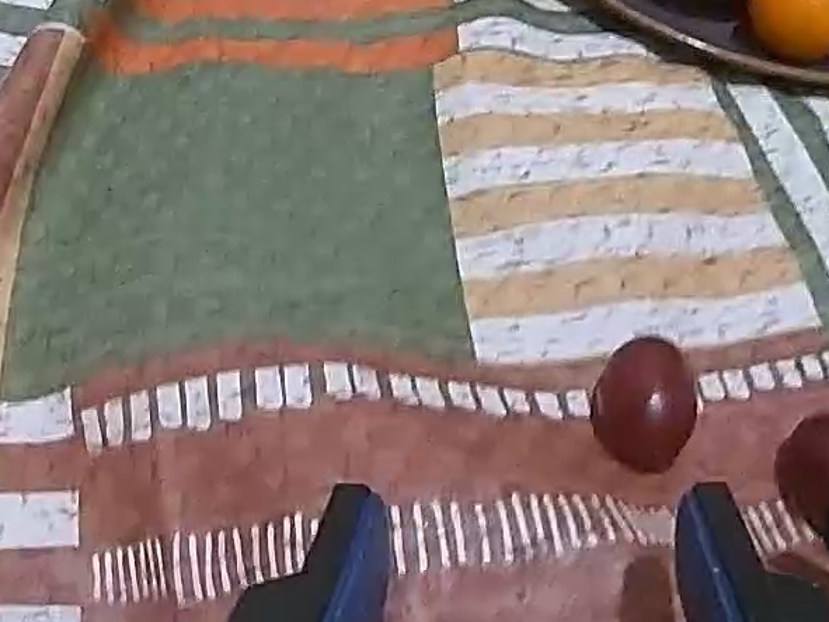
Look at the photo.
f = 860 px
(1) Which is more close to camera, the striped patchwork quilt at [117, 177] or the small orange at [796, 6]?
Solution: the striped patchwork quilt
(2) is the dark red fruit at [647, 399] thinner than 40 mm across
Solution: yes
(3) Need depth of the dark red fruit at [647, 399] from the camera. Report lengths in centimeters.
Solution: 16.9 cm
